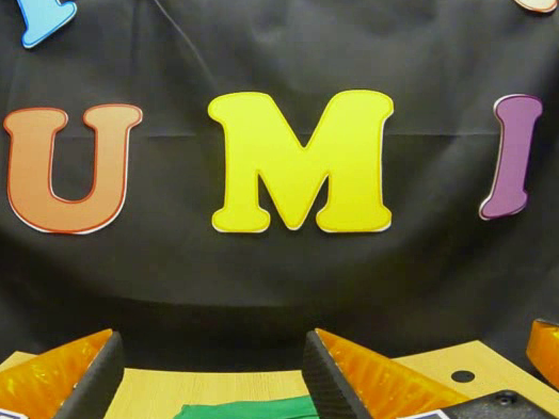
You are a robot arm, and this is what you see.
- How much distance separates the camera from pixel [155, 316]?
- The depth is 59.5 cm.
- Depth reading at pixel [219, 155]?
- Its depth is about 58.7 cm.
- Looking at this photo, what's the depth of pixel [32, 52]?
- 49.3 cm.
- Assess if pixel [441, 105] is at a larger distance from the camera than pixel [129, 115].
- Yes
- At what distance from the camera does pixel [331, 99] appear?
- 60.5 cm from the camera.
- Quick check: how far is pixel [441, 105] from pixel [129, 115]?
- I'd say 64.2 cm.
